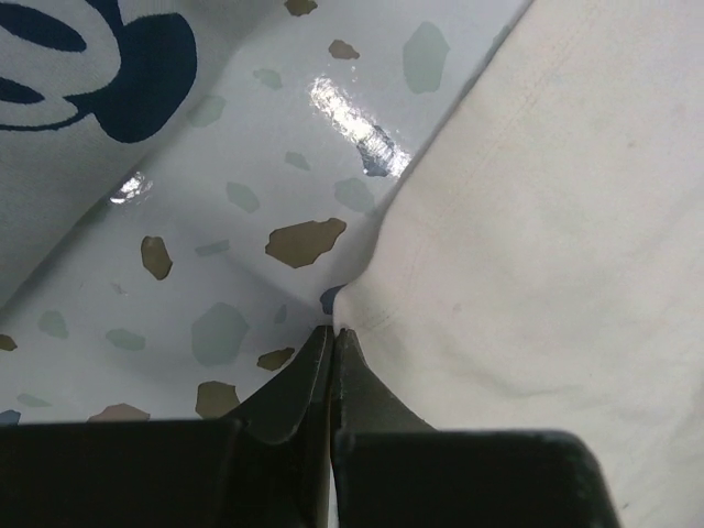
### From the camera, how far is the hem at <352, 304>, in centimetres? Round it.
15 centimetres.

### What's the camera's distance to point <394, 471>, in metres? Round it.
0.03 metres.

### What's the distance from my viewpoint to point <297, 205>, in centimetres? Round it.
14 centimetres.

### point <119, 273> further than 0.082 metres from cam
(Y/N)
Y.

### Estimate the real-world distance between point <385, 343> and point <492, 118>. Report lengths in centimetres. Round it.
9 centimetres.

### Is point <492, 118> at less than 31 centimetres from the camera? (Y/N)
Y.

